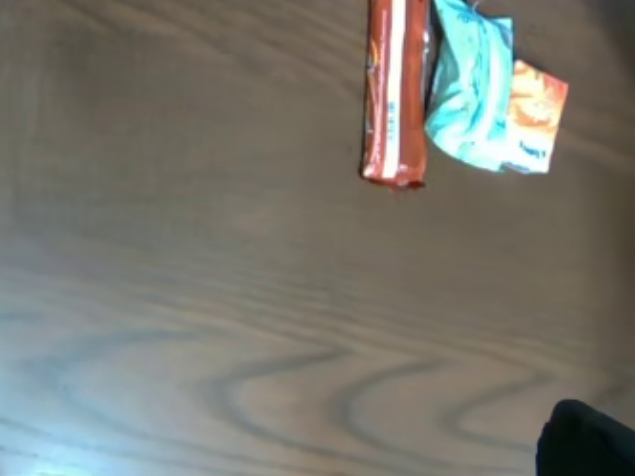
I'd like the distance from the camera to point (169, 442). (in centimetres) 41 centimetres
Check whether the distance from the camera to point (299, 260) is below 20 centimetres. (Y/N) N
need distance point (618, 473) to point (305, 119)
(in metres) 0.38 metres
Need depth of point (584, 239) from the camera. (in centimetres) 56 centimetres
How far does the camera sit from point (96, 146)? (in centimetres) 38 centimetres
